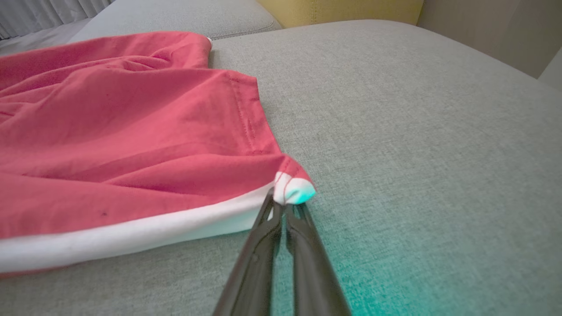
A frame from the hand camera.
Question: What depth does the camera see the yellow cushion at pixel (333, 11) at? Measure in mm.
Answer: Maybe 442 mm.

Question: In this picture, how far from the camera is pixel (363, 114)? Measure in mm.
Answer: About 160 mm from the camera.

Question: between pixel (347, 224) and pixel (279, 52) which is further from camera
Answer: Pixel (279, 52) is further away.

